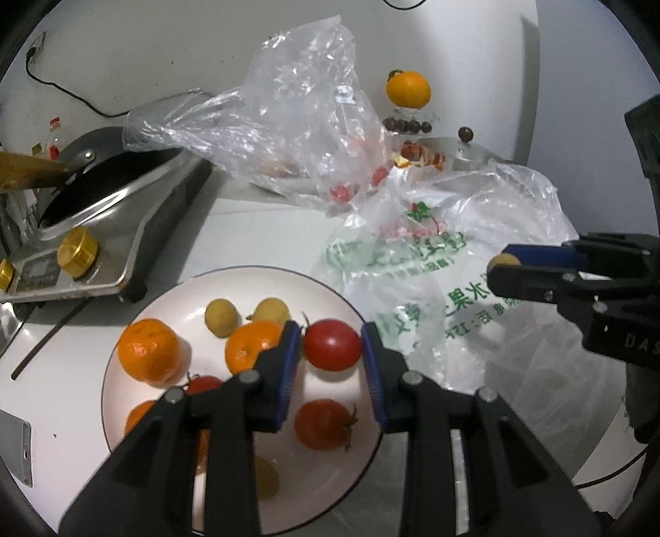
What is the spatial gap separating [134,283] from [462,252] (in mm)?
337

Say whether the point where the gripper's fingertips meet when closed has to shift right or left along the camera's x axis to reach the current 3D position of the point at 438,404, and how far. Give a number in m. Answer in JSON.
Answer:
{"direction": "right", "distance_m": 0.034}

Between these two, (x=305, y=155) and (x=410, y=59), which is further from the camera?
(x=410, y=59)

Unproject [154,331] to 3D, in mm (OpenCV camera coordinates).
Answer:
(-105, 39, 123)

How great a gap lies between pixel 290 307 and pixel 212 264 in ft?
0.39

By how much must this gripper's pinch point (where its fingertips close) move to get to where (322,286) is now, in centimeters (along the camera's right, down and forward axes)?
(-0.3, -2.2, 3.7)

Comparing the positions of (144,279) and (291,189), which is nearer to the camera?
(144,279)

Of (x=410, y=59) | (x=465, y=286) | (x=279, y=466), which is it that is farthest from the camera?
(x=410, y=59)

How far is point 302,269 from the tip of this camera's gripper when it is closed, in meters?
0.11

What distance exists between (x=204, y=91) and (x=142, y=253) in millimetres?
451

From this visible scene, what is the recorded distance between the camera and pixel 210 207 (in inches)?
13.62

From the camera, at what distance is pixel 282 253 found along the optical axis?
25.3cm

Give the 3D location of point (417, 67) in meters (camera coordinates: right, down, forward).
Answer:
(0.231, -0.515, 0.471)

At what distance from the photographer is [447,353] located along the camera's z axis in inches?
6.24

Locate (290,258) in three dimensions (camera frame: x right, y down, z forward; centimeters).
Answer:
(-3.7, -0.8, 24.6)

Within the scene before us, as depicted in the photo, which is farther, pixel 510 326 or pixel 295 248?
pixel 295 248

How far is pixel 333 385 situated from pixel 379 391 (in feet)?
0.23

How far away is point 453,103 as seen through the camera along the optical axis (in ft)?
1.80

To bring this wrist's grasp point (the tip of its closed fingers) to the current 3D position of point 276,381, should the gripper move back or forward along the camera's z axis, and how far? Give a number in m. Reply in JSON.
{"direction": "back", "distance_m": 0.053}

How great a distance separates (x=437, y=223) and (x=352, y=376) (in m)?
0.18

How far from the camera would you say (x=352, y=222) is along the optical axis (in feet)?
0.78

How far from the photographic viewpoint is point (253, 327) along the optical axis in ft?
0.43

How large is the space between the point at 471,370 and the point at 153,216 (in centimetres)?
27.6

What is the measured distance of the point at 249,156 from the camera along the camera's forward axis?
0.31 metres

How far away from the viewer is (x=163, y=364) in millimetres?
120

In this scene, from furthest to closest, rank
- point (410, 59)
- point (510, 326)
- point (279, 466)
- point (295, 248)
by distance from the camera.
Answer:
point (410, 59), point (295, 248), point (510, 326), point (279, 466)

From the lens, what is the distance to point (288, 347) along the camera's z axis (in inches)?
3.87
